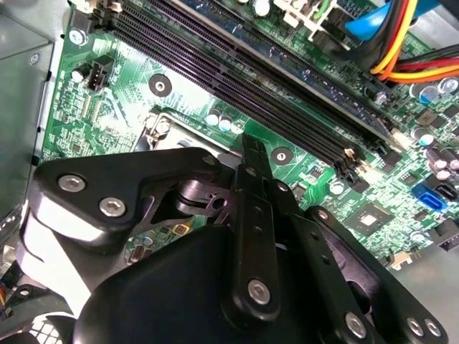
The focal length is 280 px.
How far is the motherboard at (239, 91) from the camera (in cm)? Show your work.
Real span ≈ 18.8 cm
Endpoints: (64, 38), (423, 147)
Apparent span = √((423 − 64)² + (147 − 38)²) = 375 px
Depth = focal length × real span ÷ apparent span = 280 × 18.8 ÷ 375 = 14.0 cm
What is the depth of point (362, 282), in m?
0.101
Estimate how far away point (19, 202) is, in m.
0.208
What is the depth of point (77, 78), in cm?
13.5
